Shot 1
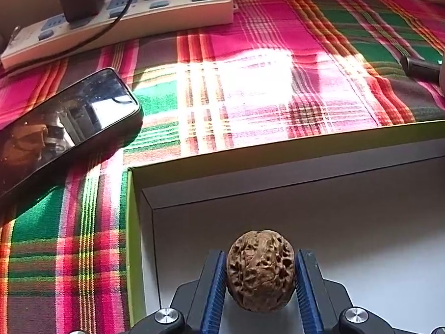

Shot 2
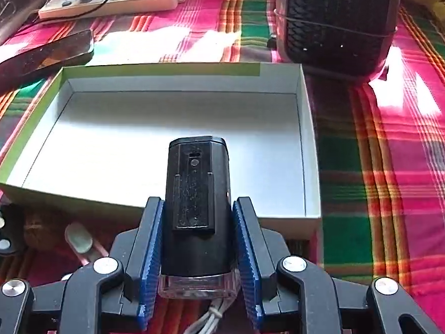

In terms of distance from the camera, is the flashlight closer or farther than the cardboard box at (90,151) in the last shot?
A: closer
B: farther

A

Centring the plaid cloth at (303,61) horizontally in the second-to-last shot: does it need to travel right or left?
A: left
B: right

A

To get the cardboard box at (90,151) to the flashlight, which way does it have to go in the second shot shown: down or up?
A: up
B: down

B

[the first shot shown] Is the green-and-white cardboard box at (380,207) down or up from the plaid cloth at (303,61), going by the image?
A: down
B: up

A

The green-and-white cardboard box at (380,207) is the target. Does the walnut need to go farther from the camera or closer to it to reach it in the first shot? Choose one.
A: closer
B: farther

B

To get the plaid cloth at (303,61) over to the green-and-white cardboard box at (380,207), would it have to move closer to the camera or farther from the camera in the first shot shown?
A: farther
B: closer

B

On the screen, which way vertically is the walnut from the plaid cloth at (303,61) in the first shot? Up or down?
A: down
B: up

A

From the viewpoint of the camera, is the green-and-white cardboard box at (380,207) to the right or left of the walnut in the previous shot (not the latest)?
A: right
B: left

A

